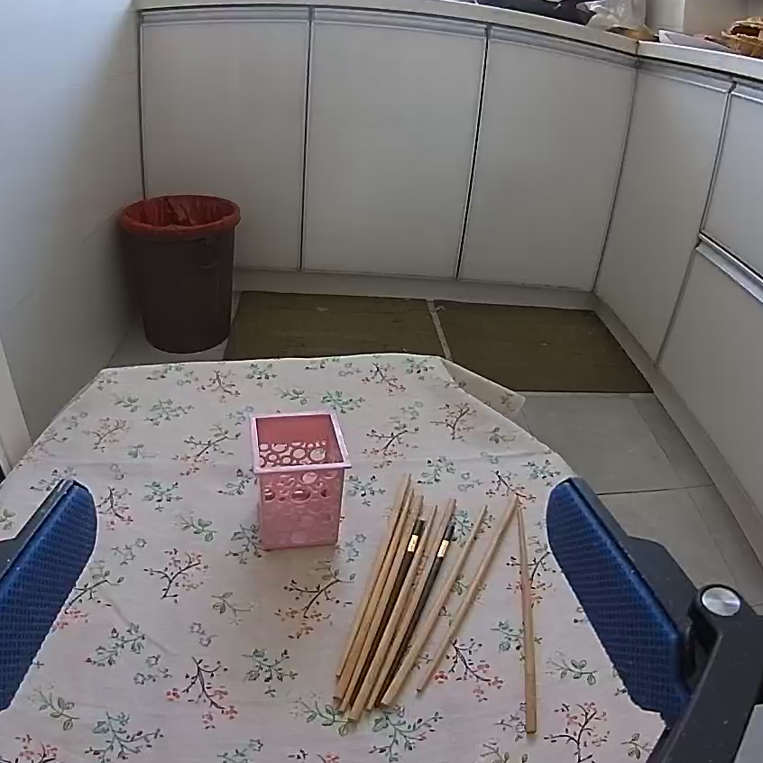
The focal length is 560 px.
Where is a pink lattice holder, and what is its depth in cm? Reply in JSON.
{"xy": [291, 473], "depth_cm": 42.1}
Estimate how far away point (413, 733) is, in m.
0.32
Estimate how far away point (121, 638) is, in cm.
37.1
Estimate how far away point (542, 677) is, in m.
0.35
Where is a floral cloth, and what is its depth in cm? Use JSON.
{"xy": [171, 737], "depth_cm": 30.5}
